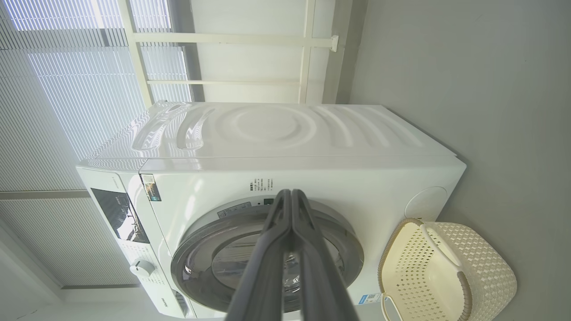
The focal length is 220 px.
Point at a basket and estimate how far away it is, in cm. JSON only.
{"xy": [447, 277], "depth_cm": 57.6}
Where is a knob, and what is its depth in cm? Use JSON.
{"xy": [141, 268], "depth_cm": 59.9}
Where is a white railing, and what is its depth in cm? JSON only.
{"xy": [306, 41], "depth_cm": 116.0}
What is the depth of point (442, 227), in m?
0.477
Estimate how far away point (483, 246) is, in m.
0.437
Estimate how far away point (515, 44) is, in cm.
38.9
